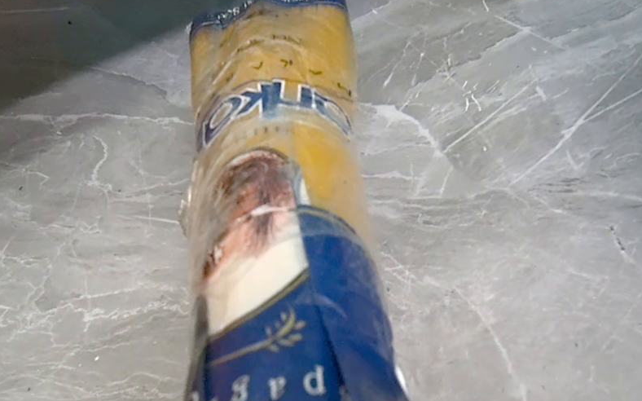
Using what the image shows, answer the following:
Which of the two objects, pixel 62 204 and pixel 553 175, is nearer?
pixel 553 175

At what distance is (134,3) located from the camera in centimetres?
44.2

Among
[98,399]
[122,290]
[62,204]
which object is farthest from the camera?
[62,204]

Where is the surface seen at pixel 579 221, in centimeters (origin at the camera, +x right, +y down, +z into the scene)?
(11.9, 1.0, 25.8)

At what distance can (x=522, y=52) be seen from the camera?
1.095 ft

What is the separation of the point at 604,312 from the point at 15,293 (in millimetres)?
286

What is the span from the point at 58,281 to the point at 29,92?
16.9 centimetres

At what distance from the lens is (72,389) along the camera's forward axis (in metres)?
0.243

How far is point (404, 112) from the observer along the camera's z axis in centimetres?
31.9

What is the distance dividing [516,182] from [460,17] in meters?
0.132

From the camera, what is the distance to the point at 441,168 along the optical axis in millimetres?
290

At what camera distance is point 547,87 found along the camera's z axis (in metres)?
0.313

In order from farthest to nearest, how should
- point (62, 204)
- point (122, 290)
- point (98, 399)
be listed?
point (62, 204) > point (122, 290) > point (98, 399)

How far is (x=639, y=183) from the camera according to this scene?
0.870 ft

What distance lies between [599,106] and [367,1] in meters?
0.169

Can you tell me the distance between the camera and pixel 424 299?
245 millimetres

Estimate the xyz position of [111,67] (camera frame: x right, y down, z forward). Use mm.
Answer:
(-149, -86, 395)

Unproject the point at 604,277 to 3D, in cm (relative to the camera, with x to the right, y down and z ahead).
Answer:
(12.2, 3.2, 23.8)

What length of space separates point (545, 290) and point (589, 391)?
0.044 meters

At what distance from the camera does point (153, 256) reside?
284mm

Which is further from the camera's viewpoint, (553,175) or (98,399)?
(553,175)

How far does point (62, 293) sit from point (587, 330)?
0.822 ft

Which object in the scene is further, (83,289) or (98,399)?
(83,289)
